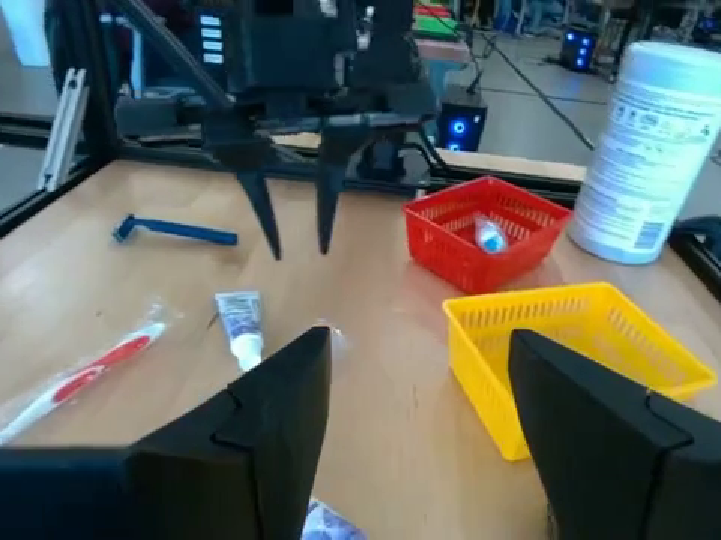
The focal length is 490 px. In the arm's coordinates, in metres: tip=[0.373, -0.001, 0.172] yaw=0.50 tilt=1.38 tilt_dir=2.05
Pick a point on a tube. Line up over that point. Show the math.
Tube: at (239, 305)
Where the gripper would land: below the image
Error right in the image ≈ -0.107 m
Error up in the image ≈ 0.240 m
Image right, in the arm's axes = (cos(yaw), sin(yaw)) = (cos(0.50), sin(0.50)) = (0.878, 0.479)
Image up, in the arm's axes = (-sin(yaw), cos(yaw)) = (-0.479, 0.878)
Move = error right × image right + error up × image up = -0.107 × (0.878, 0.479) + 0.240 × (-0.479, 0.878) = (-0.209, 0.159) m
New position = tip + move = (0.373, -0.001) + (-0.209, 0.159) = (0.164, 0.158) m
Distance to move = √((-0.209)² + 0.159²) = 0.263 m
Already lined up (within 0.02 m)? 0.263 ≥ 0.02, so no
